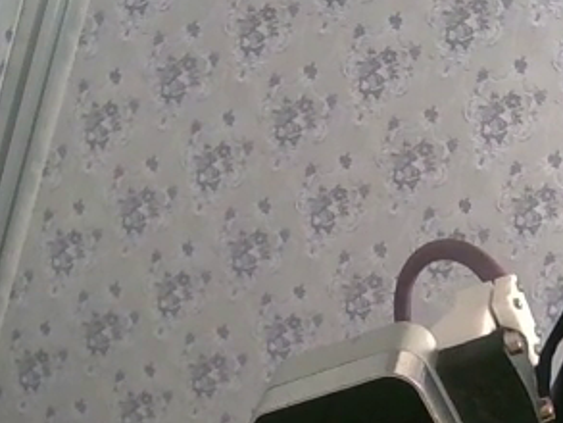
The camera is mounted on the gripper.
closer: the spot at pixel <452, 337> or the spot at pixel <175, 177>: The spot at pixel <452, 337>
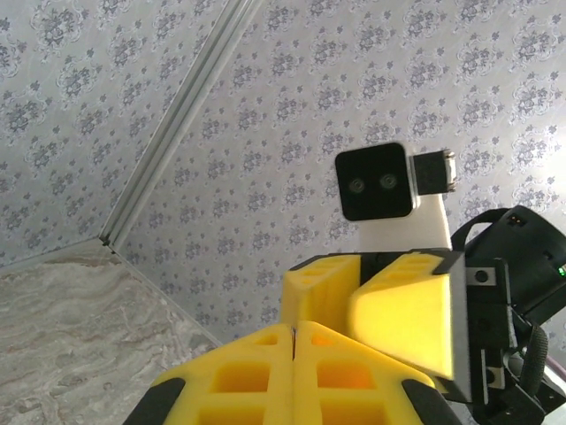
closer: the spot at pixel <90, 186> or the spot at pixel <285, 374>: The spot at pixel <285, 374>
